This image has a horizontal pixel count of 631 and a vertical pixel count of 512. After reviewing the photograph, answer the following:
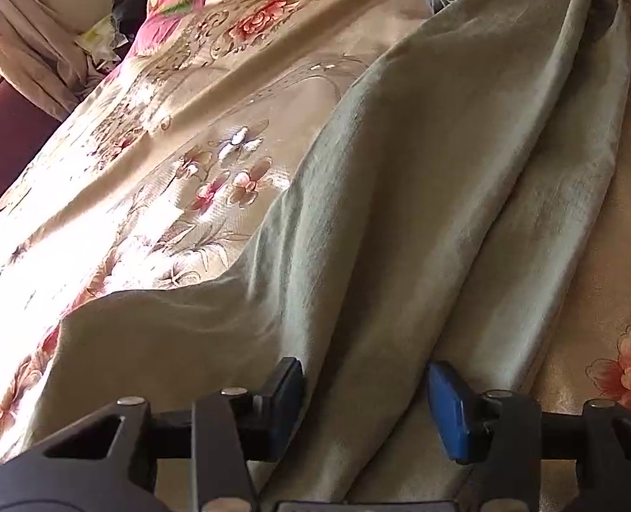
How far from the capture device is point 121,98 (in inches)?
29.53

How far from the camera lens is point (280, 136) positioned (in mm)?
340

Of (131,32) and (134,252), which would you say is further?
(131,32)

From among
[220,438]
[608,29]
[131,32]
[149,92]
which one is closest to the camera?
[220,438]

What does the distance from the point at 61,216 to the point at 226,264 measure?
1.261 ft

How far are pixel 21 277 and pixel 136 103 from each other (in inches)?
12.77

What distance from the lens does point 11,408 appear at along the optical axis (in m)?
0.35

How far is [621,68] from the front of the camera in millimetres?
183

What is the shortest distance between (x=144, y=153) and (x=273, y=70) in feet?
0.58

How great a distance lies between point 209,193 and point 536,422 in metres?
0.30

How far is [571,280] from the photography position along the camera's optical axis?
148 mm

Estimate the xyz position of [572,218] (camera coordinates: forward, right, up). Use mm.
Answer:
(156, 94, 14)

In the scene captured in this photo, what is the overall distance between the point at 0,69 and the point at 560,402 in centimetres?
225.0

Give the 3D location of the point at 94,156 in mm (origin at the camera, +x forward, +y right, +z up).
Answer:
(643, -333, 147)

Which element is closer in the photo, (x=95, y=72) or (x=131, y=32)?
(x=131, y=32)

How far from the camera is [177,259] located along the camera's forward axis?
31.4 centimetres

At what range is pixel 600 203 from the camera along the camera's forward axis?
6.21 inches

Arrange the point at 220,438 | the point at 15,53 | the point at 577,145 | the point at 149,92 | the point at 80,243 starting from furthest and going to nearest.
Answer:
the point at 15,53, the point at 149,92, the point at 80,243, the point at 577,145, the point at 220,438

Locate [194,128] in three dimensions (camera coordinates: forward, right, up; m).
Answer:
(0.469, -0.127, 0.131)

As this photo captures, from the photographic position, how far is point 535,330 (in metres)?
0.14

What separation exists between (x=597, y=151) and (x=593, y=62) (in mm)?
65

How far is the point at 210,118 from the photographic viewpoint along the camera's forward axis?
46.9cm

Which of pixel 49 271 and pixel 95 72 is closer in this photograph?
pixel 49 271
